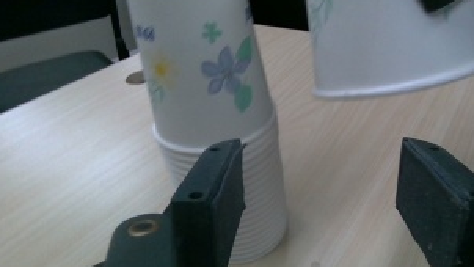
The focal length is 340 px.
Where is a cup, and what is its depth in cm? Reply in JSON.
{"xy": [190, 13], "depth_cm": 14.6}
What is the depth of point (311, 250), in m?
0.243
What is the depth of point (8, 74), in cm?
110.8
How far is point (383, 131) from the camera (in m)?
0.350
